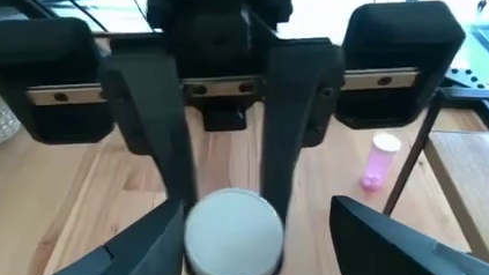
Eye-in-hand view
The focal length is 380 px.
Sweeping sideways from the photo's centre, which direction gets you to the pink bottle at pixel <383, 161> before you hit the edge, right or left?
Answer:
right
Is the pink bottle at pixel <383, 161> most distant from the left or right edge of the photo?
Answer:
left
If this scene were split into depth-ordered layers for compositing, would the layer for the cap at pixel <232, 232> sit below the layer for the pink bottle at pixel <383, 161>?
Answer:
no
